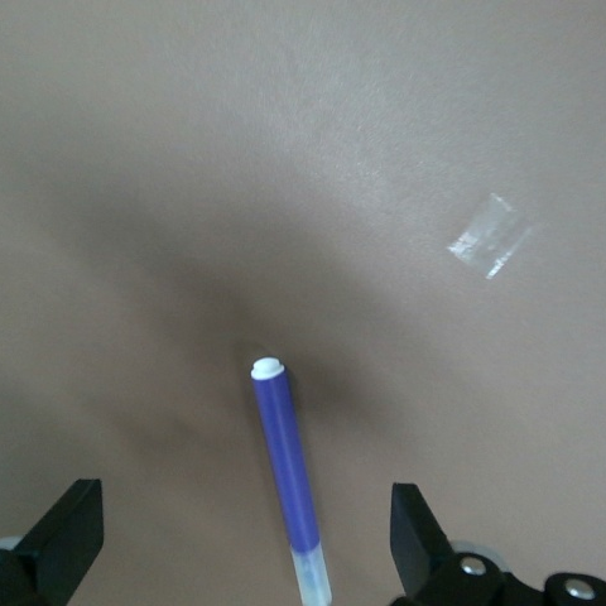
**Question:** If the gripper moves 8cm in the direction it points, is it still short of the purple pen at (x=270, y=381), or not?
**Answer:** No

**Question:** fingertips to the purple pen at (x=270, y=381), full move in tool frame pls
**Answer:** 0.6cm right, 2.4cm up, 5.7cm forward

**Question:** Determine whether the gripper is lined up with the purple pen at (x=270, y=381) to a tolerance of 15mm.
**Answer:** No

